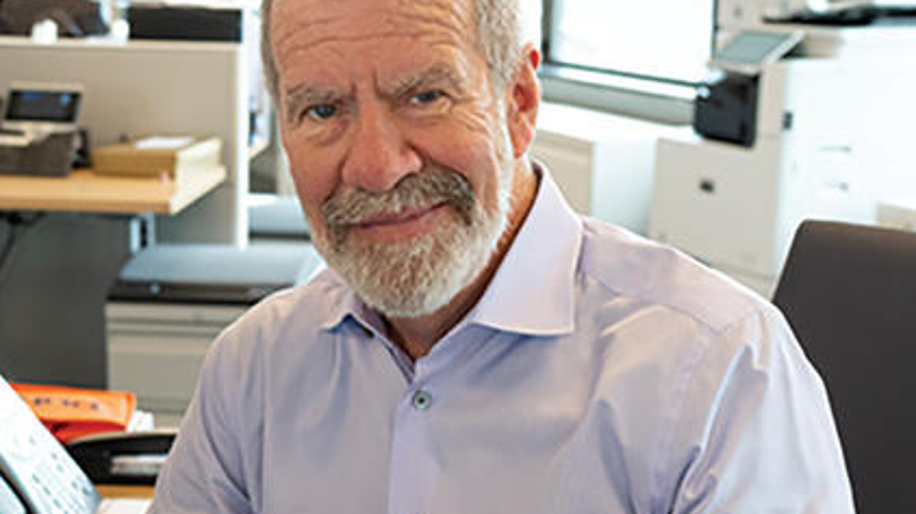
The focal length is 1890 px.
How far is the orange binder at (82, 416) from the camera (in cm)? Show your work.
Opposite edges: (19, 396), (136, 403)
Actual size ≈ 15.0 cm
Apparent size = √((136 - 19)² + (403 - 396)²) = 117 px
Depth = focal length × actual size / apparent size = 1890 × 15.0 / 117 = 242.3 cm
